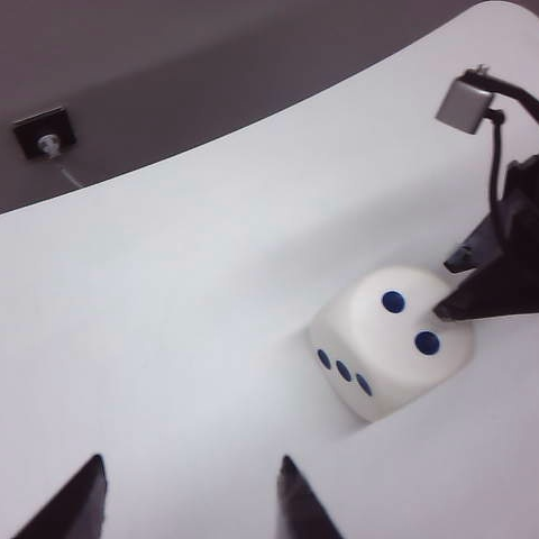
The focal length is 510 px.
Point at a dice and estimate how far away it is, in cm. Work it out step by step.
Pixel: (382, 345)
Opposite edges: (356, 283), (425, 391)
Size in the image = √((425 − 356)² + (391 − 283)²) = 128 px
True size ≈ 7.7 cm
Depth = focal length × true size / size in the image = 510 × 7.7 / 128 = 30.7 cm
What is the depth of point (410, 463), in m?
0.361
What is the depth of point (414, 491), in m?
0.353
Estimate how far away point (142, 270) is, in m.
0.409
